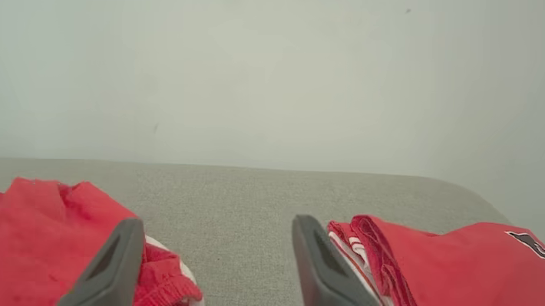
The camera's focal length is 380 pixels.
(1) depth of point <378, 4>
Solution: 60.0 cm.
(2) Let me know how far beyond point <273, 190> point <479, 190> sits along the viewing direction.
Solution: 26.5 cm.
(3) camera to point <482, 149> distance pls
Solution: 68.7 cm.
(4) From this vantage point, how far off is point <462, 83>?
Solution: 64.6 cm.
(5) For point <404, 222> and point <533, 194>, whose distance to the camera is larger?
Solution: Point <533, 194>.
